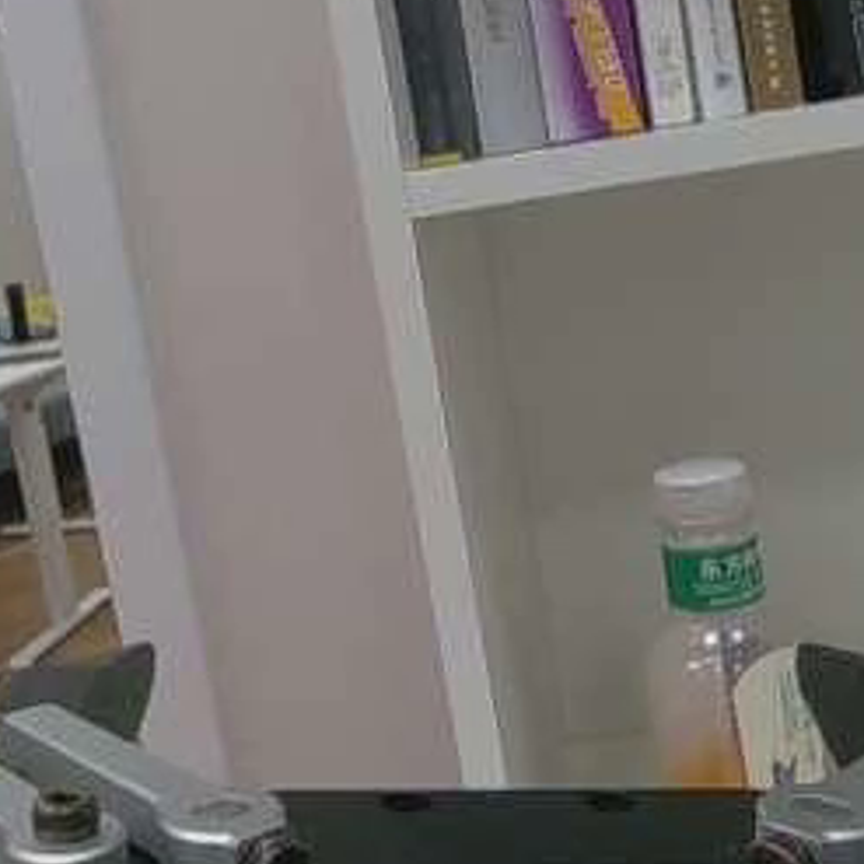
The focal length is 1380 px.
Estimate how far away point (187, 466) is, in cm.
83.4
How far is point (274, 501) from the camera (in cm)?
82.8
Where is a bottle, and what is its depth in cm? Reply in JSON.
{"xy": [708, 634], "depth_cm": 57.2}
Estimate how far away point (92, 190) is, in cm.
81.2
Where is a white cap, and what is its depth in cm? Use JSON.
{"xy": [701, 491], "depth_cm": 56.7}
